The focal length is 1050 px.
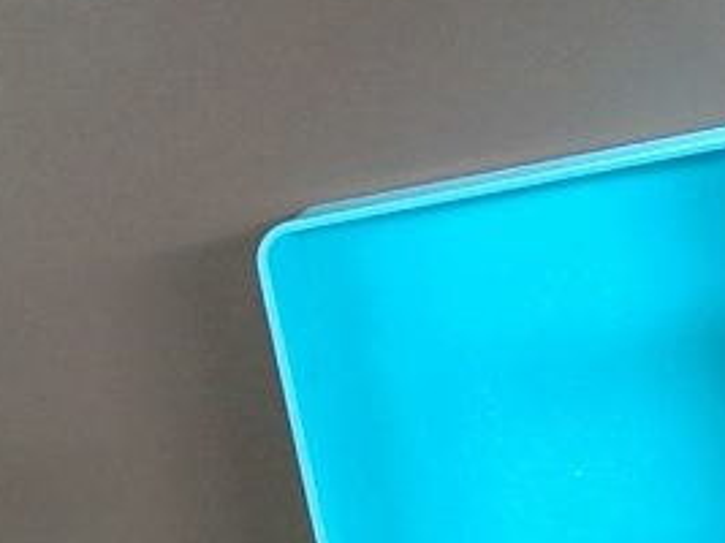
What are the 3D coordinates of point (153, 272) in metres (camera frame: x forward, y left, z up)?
(0.500, 0.101, -0.001)

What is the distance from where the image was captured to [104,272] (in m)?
0.499

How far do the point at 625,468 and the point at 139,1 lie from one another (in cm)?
32.3

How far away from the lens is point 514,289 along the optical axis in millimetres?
507

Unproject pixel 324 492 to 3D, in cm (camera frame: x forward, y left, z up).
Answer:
(44.3, 1.6, -9.3)

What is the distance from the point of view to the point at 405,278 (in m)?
0.505

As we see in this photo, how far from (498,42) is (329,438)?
0.667ft

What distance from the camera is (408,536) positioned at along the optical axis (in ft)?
1.742

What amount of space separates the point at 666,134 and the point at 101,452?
0.311m

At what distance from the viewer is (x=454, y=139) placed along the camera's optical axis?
19.37 inches

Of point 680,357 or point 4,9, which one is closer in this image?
point 4,9

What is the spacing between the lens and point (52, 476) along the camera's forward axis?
519mm

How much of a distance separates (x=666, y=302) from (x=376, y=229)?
5.62 inches

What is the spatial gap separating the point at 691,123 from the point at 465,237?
116mm

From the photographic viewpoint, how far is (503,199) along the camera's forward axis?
0.499 meters

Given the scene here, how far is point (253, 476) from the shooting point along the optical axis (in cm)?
52.1

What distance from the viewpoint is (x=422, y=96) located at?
19.20 inches

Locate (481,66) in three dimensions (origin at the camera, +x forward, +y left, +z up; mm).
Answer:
(486, -54, 94)

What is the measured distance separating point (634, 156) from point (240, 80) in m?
0.180
